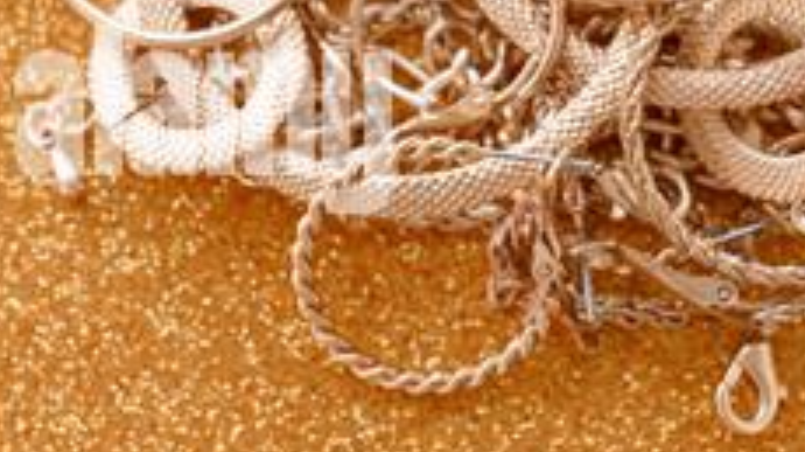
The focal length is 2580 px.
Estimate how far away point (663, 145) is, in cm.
33.3
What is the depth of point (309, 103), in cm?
33.2
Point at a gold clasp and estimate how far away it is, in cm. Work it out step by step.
Position in the image: (764, 390)
Edge pixels: (743, 432), (761, 341)
Span in the image = sqrt((761 - 743)**2 + (432 - 341)**2) = 93 px
Physical span ~ 1.2 cm
Distance from the camera = focal length * physical span / span in the image = 2580 * 1.2 / 93 = 33.3 cm
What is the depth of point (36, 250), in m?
0.339
